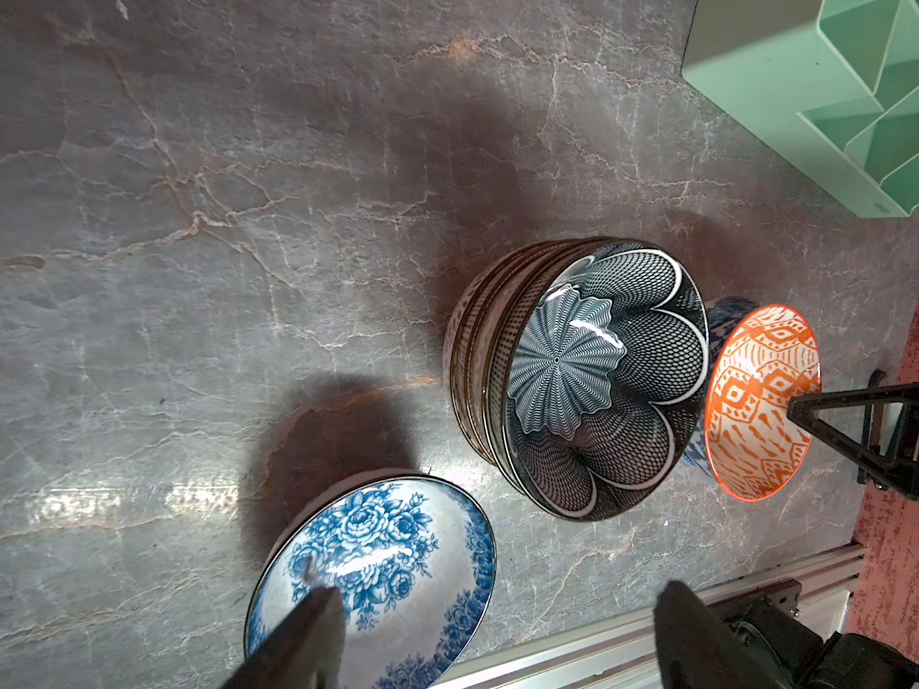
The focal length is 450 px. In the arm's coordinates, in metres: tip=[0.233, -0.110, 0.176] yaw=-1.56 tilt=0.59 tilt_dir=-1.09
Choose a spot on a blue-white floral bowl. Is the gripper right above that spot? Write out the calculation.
Blue-white floral bowl: at (398, 542)
Spot straight below the gripper: (334, 395)
Offset right in the image ≈ 0.027 m
Offset up in the image ≈ -0.084 m
Image right, in the arm's axes = (cos(yaw), sin(yaw)) = (cos(-1.56), sin(-1.56)) = (0.011, -1.000)
Image up, in the arm's axes = (-sin(yaw), cos(yaw)) = (1.000, 0.011)
Move = offset right × image right + offset up × image up = 0.027 × (0.011, -1.000) + (-0.084) × (1.000, 0.011) = (-0.084, -0.028) m
Goal = tip + move = (0.233, -0.110) + (-0.084, -0.028) = (0.149, -0.138) m
Distance to move = √((-0.084)² + (-0.028)²) = 0.089 m
Lined up (within 0.02 m)? 0.089 ≥ 0.02, so no
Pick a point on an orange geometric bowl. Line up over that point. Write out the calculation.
Orange geometric bowl: at (764, 370)
Spot straight below the gripper: (334, 395)
Offset right in the image ≈ 0.281 m
Offset up in the image ≈ -0.010 m, after correcting for the viewing angle (in raw pixels, the point is above the landing spot)
Image right, in the arm's axes = (cos(yaw), sin(yaw)) = (cos(-1.56), sin(-1.56)) = (0.011, -1.000)
Image up, in the arm's axes = (-sin(yaw), cos(yaw)) = (1.000, 0.011)
Move = offset right × image right + offset up × image up = 0.281 × (0.011, -1.000) + (-0.010) × (1.000, 0.011) = (-0.007, -0.281) m
Goal = tip + move = (0.233, -0.110) + (-0.007, -0.281) = (0.226, -0.391) m
Distance to move = √((-0.007)² + (-0.281)²) = 0.281 m
Lined up before moving (within 0.02 m)? 0.281 ≥ 0.02, so no
